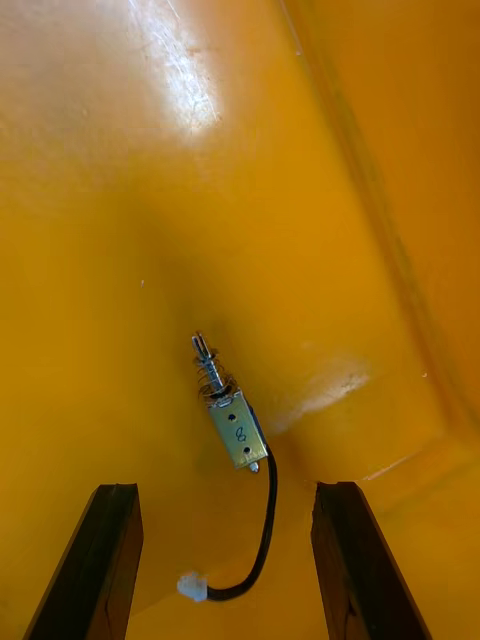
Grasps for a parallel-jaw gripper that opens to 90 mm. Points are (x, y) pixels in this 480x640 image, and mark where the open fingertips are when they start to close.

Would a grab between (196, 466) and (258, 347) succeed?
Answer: Yes

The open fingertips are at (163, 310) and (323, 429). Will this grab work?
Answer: No

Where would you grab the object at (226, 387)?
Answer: [[177, 411], [268, 370]]

